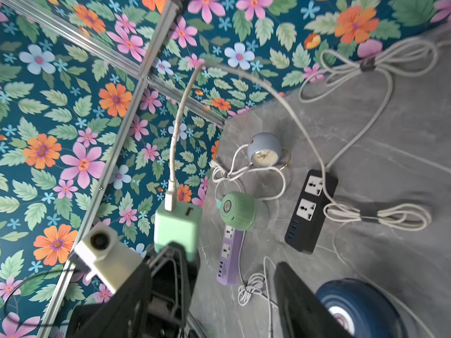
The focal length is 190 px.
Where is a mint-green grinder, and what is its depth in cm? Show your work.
Location: (238, 211)
Edges: (221, 206), (268, 218)
Size in the image = √((268 − 221)² + (218 − 206)²) = 49 px
Physical size ≈ 12.5 cm
Distance from the camera = focal length × physical size ÷ size in the image = 190 × 12.5 ÷ 49 = 48.5 cm
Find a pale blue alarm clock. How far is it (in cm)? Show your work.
Location: (265, 149)
Edges: (247, 149), (281, 149)
Size in the image = 281 − 247 = 34 px
Physical size ≈ 8.2 cm
Distance from the camera = focal length × physical size ÷ size in the image = 190 × 8.2 ÷ 34 = 45.8 cm
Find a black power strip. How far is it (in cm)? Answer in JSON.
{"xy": [311, 211], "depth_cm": 37.8}
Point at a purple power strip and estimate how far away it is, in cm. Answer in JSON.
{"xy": [229, 255], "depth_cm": 53.0}
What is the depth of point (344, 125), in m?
0.409
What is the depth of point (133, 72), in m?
0.714
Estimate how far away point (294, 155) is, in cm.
49.0
